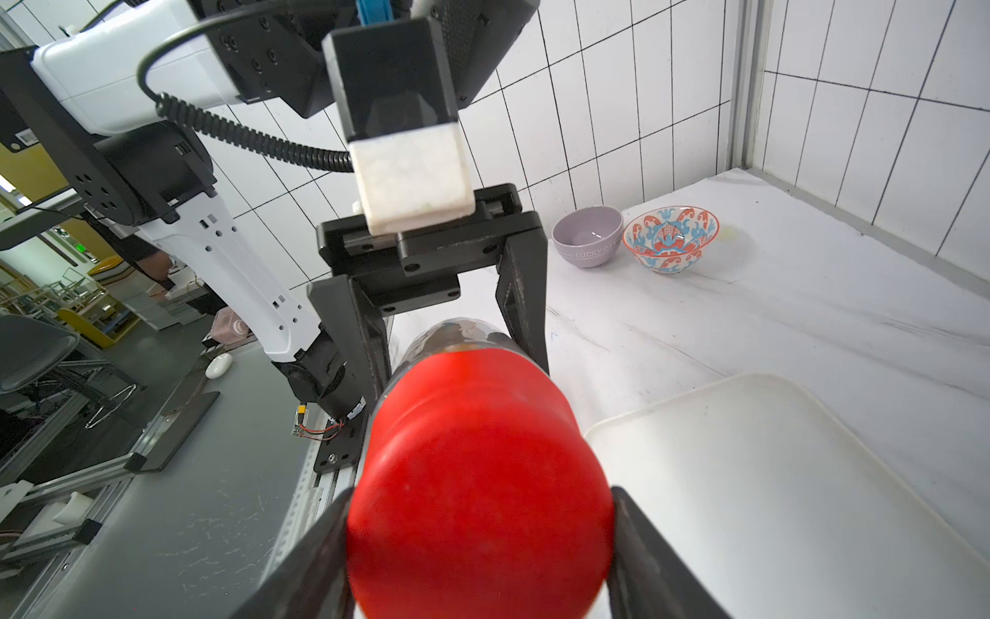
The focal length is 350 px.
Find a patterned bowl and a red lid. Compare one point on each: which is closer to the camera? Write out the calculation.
Patterned bowl: at (668, 235), depth ≈ 54.3 cm
Red lid: at (479, 521), depth ≈ 7.6 cm
Compare the depths: 7.6 < 54.3
Closer to the camera: red lid
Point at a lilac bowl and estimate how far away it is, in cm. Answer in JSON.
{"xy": [586, 250], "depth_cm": 53.5}
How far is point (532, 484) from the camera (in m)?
0.076
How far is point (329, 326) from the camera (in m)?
0.157
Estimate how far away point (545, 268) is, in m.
0.173
